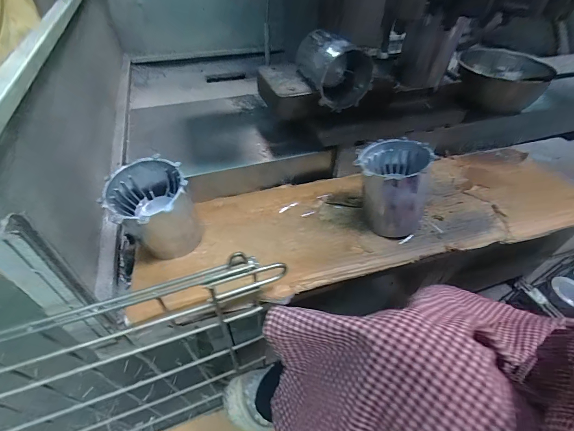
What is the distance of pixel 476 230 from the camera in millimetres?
453

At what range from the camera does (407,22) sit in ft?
1.281

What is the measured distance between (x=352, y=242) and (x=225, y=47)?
960 millimetres

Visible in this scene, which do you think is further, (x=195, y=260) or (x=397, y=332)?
(x=195, y=260)

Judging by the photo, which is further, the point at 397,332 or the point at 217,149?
the point at 217,149

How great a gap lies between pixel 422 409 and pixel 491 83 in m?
0.568

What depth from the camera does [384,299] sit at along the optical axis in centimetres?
100.8

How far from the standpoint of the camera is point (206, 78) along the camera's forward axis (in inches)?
39.55

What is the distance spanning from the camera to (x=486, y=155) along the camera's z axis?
1.934 ft

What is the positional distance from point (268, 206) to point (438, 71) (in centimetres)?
39.5

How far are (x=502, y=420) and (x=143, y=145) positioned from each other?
572 millimetres

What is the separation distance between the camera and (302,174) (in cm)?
53.8

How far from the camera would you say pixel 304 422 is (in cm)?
35.8

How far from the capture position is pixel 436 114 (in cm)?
51.9

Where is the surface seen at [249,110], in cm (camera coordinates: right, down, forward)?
(-7.8, -21.6, 60.9)

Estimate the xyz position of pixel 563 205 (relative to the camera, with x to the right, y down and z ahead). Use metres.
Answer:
(0.456, -0.017, 0.488)

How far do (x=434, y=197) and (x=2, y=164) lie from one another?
56.8 cm

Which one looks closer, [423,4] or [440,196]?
[423,4]

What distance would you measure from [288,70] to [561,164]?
1.826ft

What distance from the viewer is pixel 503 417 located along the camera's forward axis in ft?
0.773

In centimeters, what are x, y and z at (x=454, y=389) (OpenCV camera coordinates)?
(13.7, 14.3, 24.3)

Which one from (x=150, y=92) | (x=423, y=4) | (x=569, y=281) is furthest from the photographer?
(x=150, y=92)

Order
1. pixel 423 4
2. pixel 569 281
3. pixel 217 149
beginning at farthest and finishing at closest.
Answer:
1. pixel 569 281
2. pixel 217 149
3. pixel 423 4
